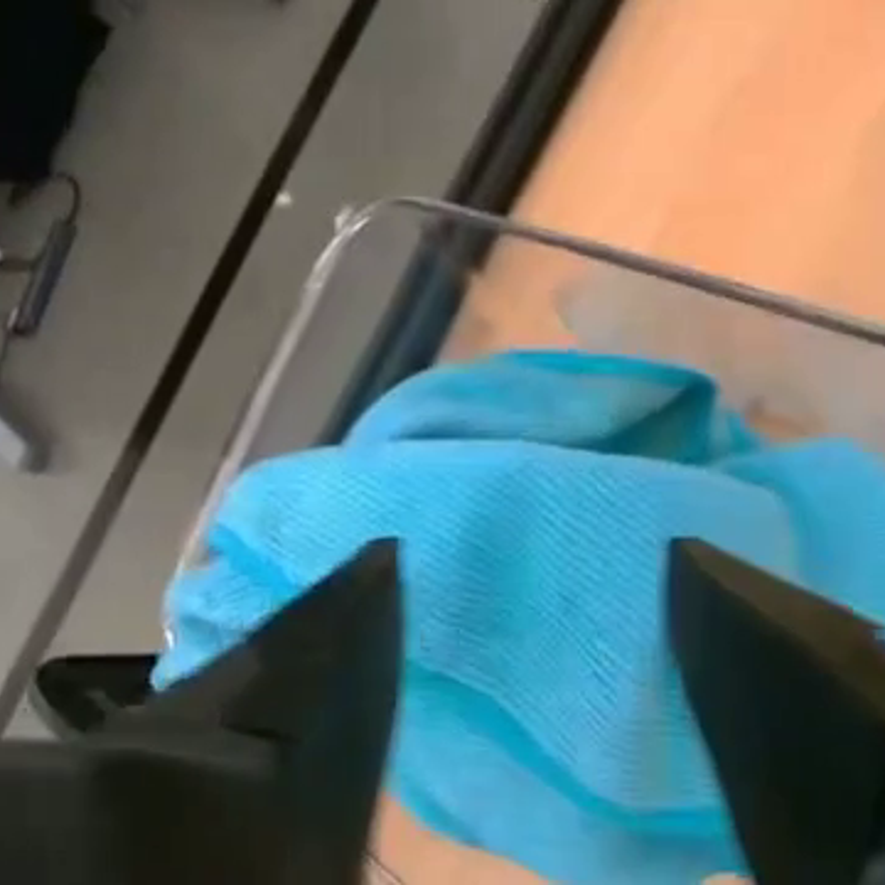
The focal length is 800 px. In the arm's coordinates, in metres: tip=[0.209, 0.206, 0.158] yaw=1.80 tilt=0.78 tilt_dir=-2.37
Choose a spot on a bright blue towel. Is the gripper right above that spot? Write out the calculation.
Bright blue towel: pixel (583, 554)
Going straight down, the gripper lands at: (592, 604)
Gap right in the image ≈ 0.000 m
Gap up in the image ≈ 0.007 m
Image right, in the arm's axes = (cos(yaw), sin(yaw)) = (cos(1.80), sin(1.80)) = (-0.227, 0.974)
Image up, in the arm's axes = (-sin(yaw), cos(yaw)) = (-0.974, -0.227)
Move = gap right · image right + gap up · image up = 0.000 · (-0.227, 0.974) + 0.007 · (-0.974, -0.227) = (-0.007, -0.002) m
Target = tip + move = (0.209, 0.206) + (-0.007, -0.002) = (0.202, 0.204) m
Length of the move = √((-0.007)² + (-0.002)²) = 0.007 m
Lined up (within 0.02 m)? 0.007 < 0.02, so yes
